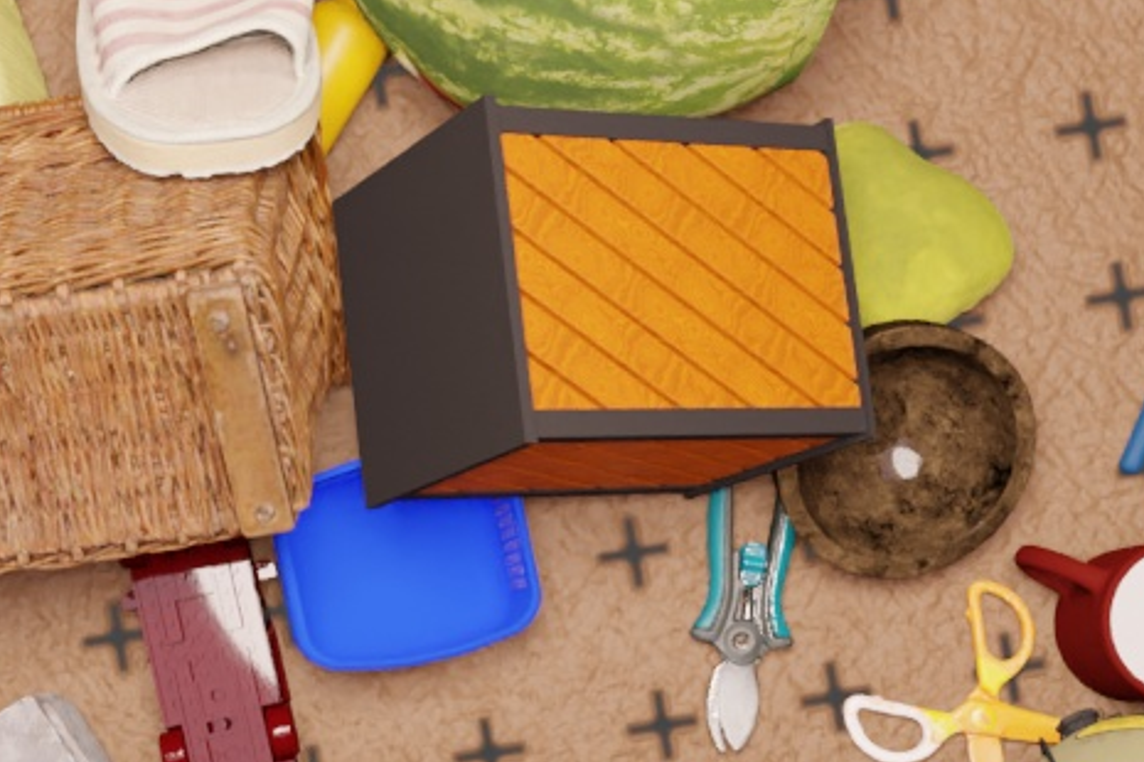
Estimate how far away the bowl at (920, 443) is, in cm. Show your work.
Endpoints: (986, 341), (843, 572)
Physical size ≈ 12.6 cm
Size in pixels = sqrt((986 - 843)^2 + (572 - 341)^2) = 272 px
Focal length ≈ 2260 px
Distance = focal length * physical size / size in pixels = 2260 * 12.6 / 272 = 104.7 cm
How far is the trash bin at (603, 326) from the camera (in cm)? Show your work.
Endpoints: (342, 302), (854, 302)
Physical size ≈ 22.1 cm
Size in pixels = 854 - 342 = 512 px
Distance = focal length * physical size / size in pixels = 2260 * 22.1 / 512 = 97.6 cm
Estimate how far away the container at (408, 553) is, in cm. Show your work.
Endpoints: (275, 566), (535, 566)
Physical size ≈ 12.0 cm
Size in pixels = 535 - 275 = 260 px
Distance = focal length * physical size / size in pixels = 2260 * 12.0 / 260 = 104.3 cm
